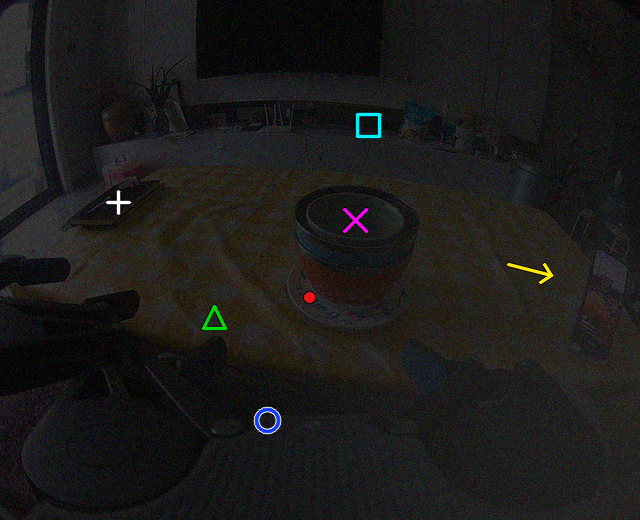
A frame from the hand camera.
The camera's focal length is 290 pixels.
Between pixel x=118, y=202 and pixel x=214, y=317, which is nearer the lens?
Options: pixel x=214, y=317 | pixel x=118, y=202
pixel x=214, y=317
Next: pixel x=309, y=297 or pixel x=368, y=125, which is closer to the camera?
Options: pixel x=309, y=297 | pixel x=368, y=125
pixel x=309, y=297
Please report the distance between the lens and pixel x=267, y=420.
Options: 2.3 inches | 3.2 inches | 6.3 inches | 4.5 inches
2.3 inches
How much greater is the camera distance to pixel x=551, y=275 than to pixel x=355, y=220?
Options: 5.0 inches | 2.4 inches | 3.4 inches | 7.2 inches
3.4 inches
